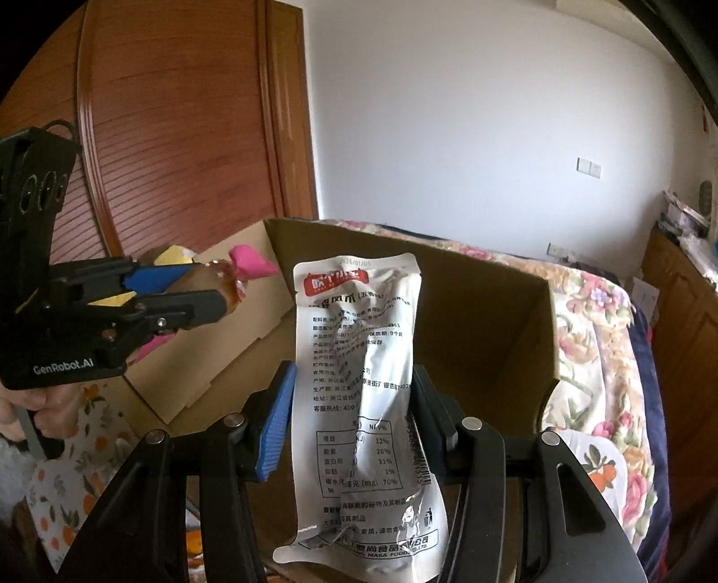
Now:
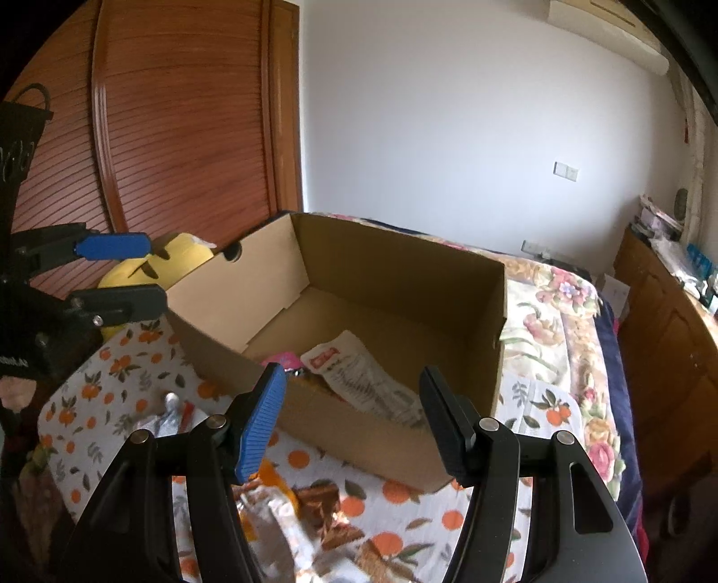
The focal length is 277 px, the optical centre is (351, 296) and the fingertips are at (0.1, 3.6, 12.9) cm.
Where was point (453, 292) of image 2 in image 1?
[477, 317]
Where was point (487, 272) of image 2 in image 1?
[523, 289]
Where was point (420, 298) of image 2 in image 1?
[433, 325]
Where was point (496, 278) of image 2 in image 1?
[536, 297]
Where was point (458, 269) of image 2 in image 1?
[484, 284]
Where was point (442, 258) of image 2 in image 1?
[462, 270]
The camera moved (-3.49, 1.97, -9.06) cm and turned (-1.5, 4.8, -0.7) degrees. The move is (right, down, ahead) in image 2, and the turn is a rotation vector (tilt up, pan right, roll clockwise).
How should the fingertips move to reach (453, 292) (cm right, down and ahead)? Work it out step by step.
Same point in image 1: (477, 317)
Lens distortion: too large to triangulate
Depth ~ 32.9 cm
Right of the camera ~ 12.7 cm
Down from the camera ~ -0.5 cm
Offset = (right, down, depth) - fingertips = (12.7, -0.5, 32.9) - (0.1, 3.6, 12.9) = (12.6, -4.1, 20.0) cm
Between the fingers? no
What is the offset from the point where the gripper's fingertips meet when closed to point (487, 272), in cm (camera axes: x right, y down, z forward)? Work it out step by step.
Same point in image 1: (523, 289)
Lens distortion: too large to triangulate
Depth ~ 29.5 cm
Right of the camera ~ 15.8 cm
Down from the camera ~ -2.8 cm
Offset = (right, down, depth) - fingertips = (15.8, -2.8, 29.5) - (0.1, 3.6, 12.9) = (15.7, -6.4, 16.6) cm
Between the fingers? no
